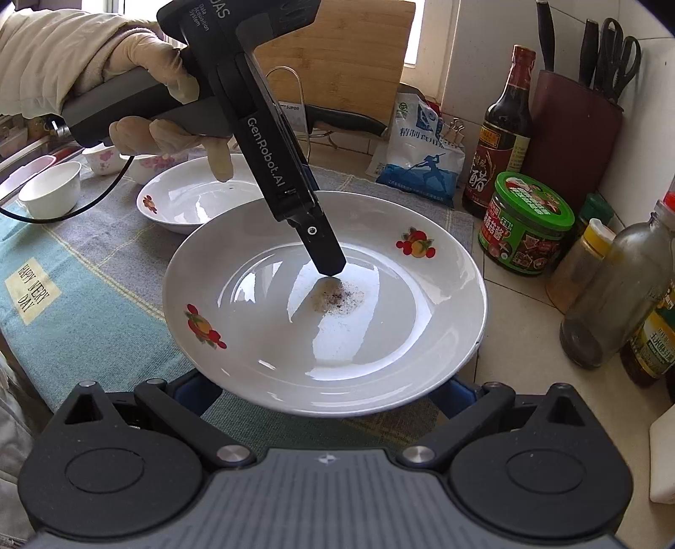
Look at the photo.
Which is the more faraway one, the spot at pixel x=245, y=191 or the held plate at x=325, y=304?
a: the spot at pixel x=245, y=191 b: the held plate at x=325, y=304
a
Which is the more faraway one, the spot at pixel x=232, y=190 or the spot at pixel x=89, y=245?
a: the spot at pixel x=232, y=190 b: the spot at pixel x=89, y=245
a
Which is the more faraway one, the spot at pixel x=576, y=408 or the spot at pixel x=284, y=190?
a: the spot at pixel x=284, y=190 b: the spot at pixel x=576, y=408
a
